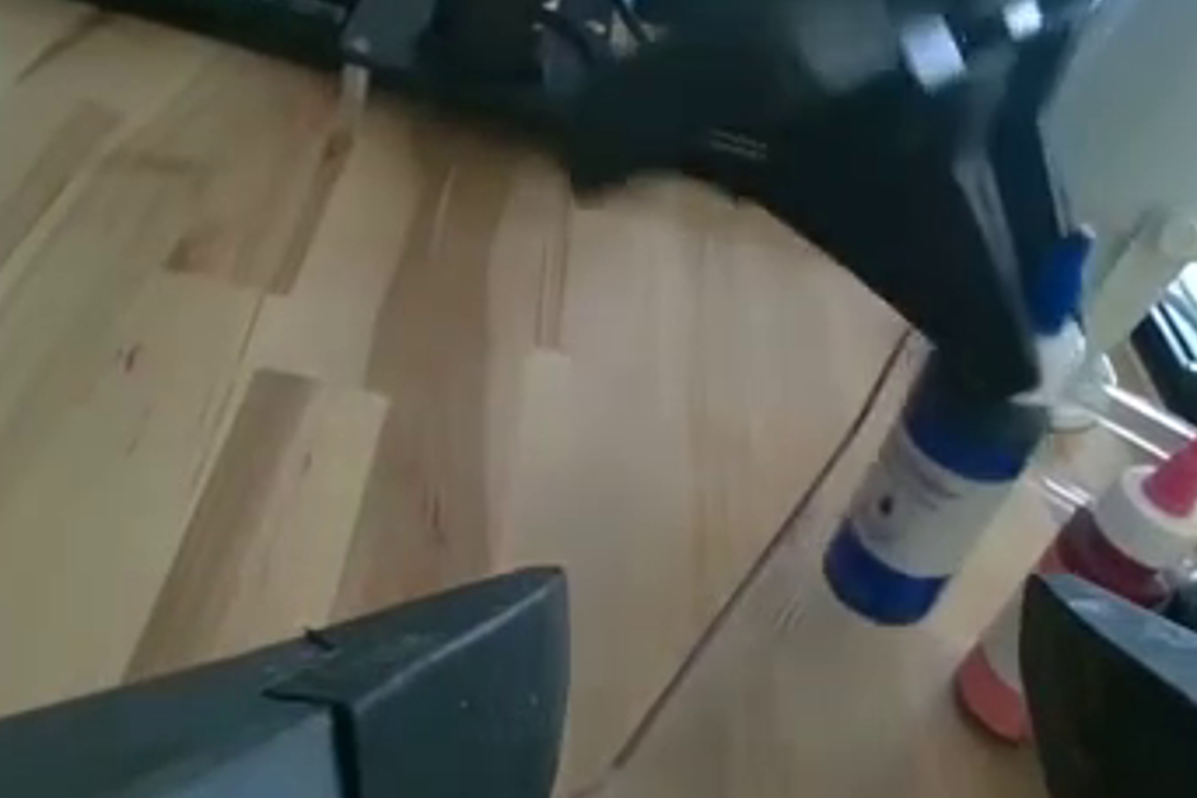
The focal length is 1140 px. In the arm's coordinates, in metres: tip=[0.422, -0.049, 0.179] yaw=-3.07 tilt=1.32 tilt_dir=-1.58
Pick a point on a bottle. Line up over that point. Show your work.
Bottle: at (939, 477)
Where the gripper would land: below the image
Error right in the image ≈ 0.073 m
Error up in the image ≈ 0.140 m
Image right, in the arm's axes = (cos(yaw), sin(yaw)) = (cos(-3.07), sin(-3.07)) = (-0.997, -0.072)
Image up, in the arm's axes = (-sin(yaw), cos(yaw)) = (0.072, -0.997)
Move = error right × image right + error up × image up = 0.073 × (-0.997, -0.072) + 0.140 × (0.072, -0.997) = (-0.063, -0.145) m
New position = tip + move = (0.422, -0.049) + (-0.063, -0.145) = (0.359, -0.194) m
Distance to move = √((-0.063)² + (-0.145)²) = 0.158 m
Lined up to begin with (within 0.02 m)? 0.158 ≥ 0.02, so no
